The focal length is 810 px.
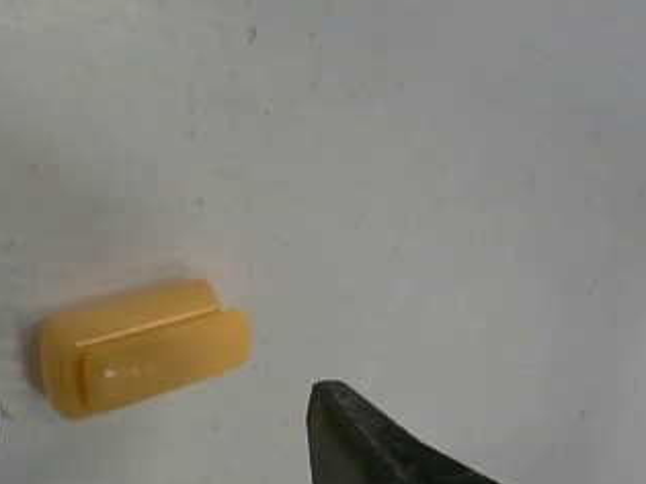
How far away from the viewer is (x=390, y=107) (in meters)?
0.217

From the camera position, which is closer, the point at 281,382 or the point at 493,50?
the point at 281,382

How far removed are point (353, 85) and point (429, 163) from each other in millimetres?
38

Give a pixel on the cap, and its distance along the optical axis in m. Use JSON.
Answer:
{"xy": [146, 347], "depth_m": 0.167}

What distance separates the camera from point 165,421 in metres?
0.193

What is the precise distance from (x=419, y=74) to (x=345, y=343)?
0.244 feet

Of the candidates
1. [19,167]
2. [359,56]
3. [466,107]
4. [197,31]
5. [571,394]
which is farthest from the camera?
[571,394]

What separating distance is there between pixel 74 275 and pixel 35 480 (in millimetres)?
49

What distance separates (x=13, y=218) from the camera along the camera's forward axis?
0.155 metres

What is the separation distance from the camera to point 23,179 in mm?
155

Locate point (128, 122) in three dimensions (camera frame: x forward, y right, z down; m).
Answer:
(0.167, -0.041, -0.025)

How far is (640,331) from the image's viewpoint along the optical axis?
33.6 centimetres

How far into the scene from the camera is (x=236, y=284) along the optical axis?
0.197m

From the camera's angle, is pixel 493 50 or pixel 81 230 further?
pixel 493 50

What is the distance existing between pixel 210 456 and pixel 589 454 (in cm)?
19.0

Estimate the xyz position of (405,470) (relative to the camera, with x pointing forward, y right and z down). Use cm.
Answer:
(9.8, 1.0, 2.8)

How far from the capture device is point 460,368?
266 millimetres

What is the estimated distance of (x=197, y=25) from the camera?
0.569ft
